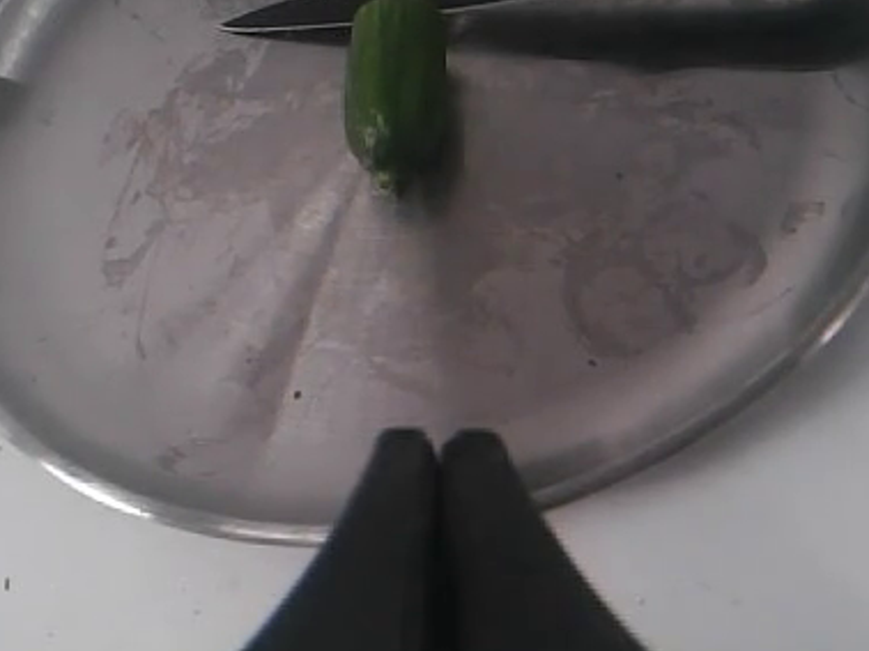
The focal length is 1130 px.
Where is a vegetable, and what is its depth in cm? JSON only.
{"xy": [398, 86], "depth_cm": 26.6}
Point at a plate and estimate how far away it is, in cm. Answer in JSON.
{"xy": [40, 102], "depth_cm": 31.5}
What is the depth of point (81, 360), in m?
0.257
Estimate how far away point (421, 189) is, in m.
0.267
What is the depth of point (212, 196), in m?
0.279
